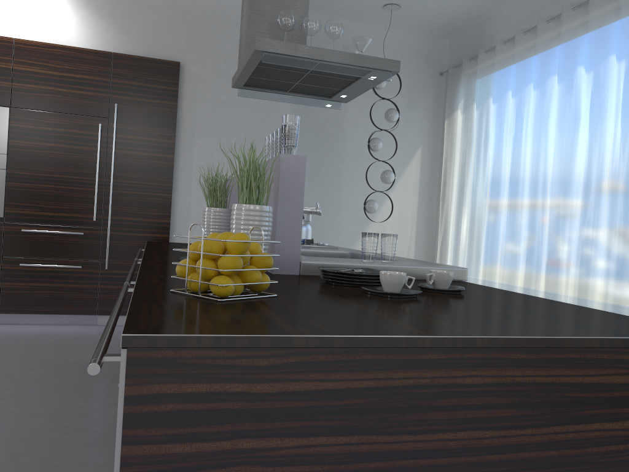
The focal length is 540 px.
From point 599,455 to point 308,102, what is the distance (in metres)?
3.48

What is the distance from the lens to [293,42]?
3469 mm

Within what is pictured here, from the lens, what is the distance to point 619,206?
13.5 feet

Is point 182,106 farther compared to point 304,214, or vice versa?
point 304,214

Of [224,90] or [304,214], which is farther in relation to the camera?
[304,214]

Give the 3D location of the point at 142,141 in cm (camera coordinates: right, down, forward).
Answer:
(-159, -88, 504)

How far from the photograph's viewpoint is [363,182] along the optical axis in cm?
666

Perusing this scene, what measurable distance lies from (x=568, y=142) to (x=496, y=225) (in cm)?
121

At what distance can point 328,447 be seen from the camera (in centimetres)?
95

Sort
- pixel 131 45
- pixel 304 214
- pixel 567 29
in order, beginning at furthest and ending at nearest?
1. pixel 304 214
2. pixel 131 45
3. pixel 567 29

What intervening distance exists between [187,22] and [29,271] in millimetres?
2708

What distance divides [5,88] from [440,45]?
4.92 metres

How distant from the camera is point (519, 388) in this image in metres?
1.05

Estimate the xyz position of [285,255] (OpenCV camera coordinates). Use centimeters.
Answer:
(-11, 7, 203)

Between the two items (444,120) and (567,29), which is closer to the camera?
(567,29)

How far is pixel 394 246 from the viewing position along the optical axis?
227 cm

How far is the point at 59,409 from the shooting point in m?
2.84

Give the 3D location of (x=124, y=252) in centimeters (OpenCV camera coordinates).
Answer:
(-175, 15, 503)

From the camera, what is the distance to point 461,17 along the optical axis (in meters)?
6.15

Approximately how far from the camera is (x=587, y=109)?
4.46 metres

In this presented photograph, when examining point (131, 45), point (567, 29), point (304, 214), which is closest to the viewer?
point (567, 29)

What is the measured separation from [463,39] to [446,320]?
6.16 metres

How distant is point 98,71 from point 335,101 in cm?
225
